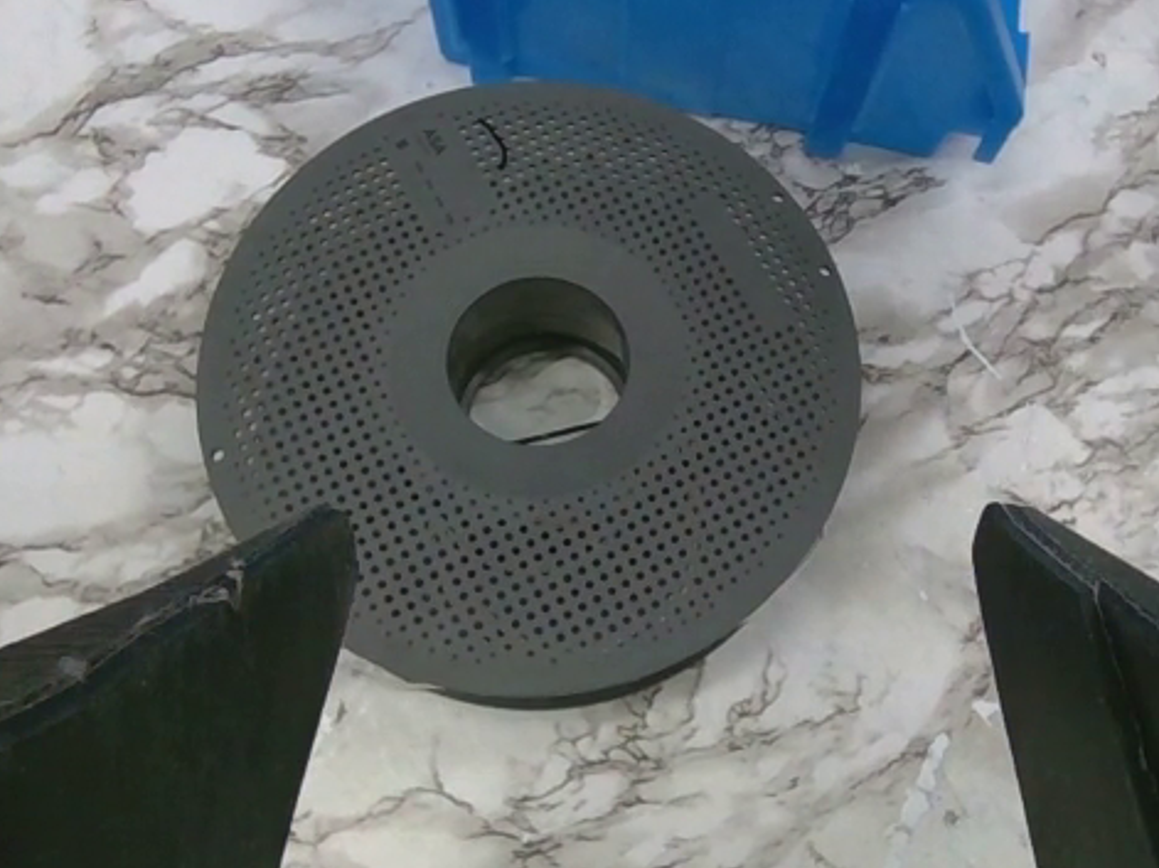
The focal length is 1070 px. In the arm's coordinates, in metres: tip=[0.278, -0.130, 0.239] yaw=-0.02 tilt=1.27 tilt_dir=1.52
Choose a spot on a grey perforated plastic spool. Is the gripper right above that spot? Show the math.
Grey perforated plastic spool: at (569, 561)
Spot straight below the gripper: (631, 683)
Offset right in the picture ≈ -0.019 m
Offset up in the picture ≈ 0.034 m
Picture right, in the arm's axes = (cos(yaw), sin(yaw)) = (cos(-0.02), sin(-0.02)) = (1.000, -0.020)
Picture up, in the arm's axes = (-sin(yaw), cos(yaw)) = (0.020, 1.000)
Move = offset right × picture right + offset up × picture up = -0.019 × (1.000, -0.020) + 0.034 × (0.020, 1.000) = (-0.018, 0.034) m
Goal = tip + move = (0.278, -0.130) + (-0.018, 0.034) = (0.260, -0.096) m
Length of the move = √((-0.018)² + 0.034²) = 0.038 m
Lined up (within 0.02 m)? 0.038 ≥ 0.02, so no
